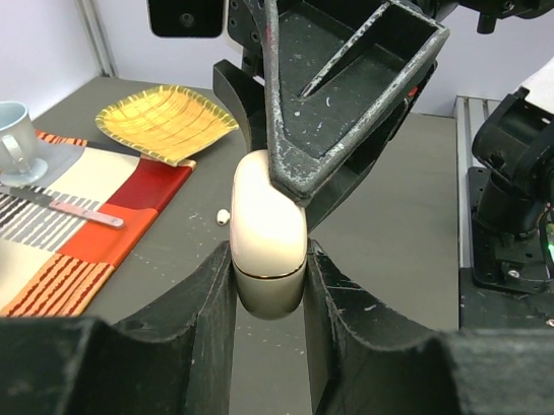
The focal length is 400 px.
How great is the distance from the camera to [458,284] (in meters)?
0.414

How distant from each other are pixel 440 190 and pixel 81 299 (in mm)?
444

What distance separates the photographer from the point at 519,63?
2.077ft

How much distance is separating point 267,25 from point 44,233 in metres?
0.450

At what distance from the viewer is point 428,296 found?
40.2 cm

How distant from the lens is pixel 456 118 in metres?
0.650

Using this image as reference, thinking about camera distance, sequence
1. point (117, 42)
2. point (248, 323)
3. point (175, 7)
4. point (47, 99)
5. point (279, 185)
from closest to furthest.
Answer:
point (279, 185), point (175, 7), point (248, 323), point (47, 99), point (117, 42)

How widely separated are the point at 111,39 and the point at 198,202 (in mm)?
526

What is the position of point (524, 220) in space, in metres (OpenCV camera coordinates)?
(0.259, 0.014, 0.420)

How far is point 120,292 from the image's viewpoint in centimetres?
41.4

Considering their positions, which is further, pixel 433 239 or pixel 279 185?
pixel 433 239

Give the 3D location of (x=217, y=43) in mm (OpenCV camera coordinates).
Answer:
(-115, -314, 747)

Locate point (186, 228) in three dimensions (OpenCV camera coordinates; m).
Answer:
(-0.110, 0.026, 0.480)

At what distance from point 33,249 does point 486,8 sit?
49.7cm

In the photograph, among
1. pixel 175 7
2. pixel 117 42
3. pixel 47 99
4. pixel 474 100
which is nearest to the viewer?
pixel 175 7

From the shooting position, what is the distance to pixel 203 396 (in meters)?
0.074

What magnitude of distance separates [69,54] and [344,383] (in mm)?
895

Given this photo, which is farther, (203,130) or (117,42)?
(117,42)

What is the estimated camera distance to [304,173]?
113mm

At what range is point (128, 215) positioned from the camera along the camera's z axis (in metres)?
0.494

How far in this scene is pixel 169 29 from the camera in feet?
0.729

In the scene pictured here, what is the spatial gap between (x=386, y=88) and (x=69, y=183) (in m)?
0.528

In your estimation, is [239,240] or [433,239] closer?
[239,240]
